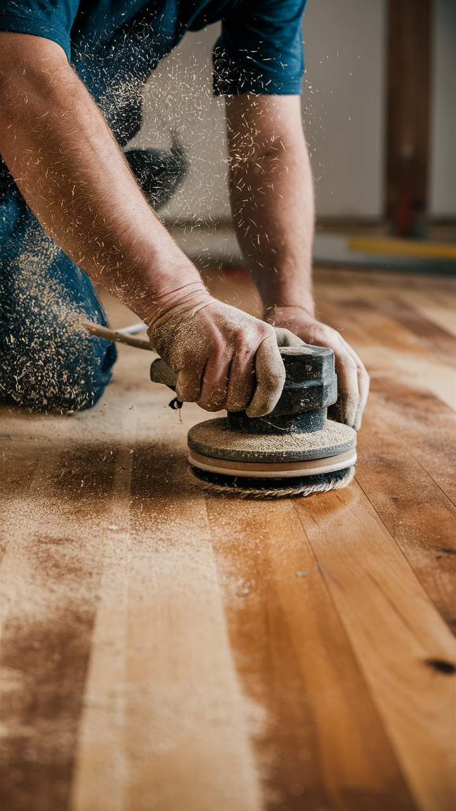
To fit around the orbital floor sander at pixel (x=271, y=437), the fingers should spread 144 millimetres.
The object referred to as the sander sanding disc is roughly 153 millimetres long.
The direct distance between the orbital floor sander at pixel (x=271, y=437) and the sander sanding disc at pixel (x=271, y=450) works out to 22 millimetres.
